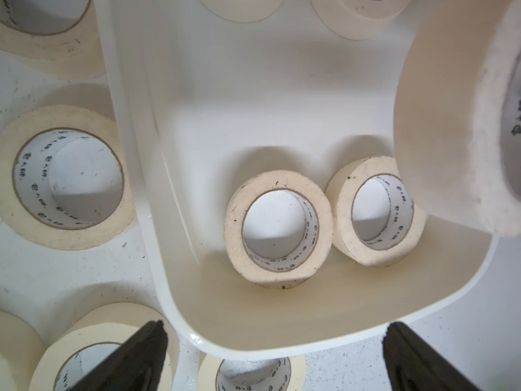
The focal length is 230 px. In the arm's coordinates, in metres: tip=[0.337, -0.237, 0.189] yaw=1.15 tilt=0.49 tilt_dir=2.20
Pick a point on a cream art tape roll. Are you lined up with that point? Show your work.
Cream art tape roll: pixel (57, 173)
Going straight down, the gripper lands at: (240, 251)
Offset right in the image ≈ -0.169 m
Offset up in the image ≈ 0.071 m
Image right, in the arm's axes = (cos(yaw), sin(yaw)) = (cos(1.15), sin(1.15)) = (0.408, 0.913)
Image up, in the arm's axes = (-sin(yaw), cos(yaw)) = (-0.913, 0.408)
Move = offset right × image right + offset up × image up = -0.169 × (0.408, 0.913) + 0.071 × (-0.913, 0.408) = (-0.134, -0.125) m
Target = tip + move = (0.337, -0.237) + (-0.134, -0.125) = (0.203, -0.362) m
Distance to move = √((-0.134)² + (-0.125)²) = 0.183 m
Lined up (within 0.02 m)? 0.183 ≥ 0.02, so no
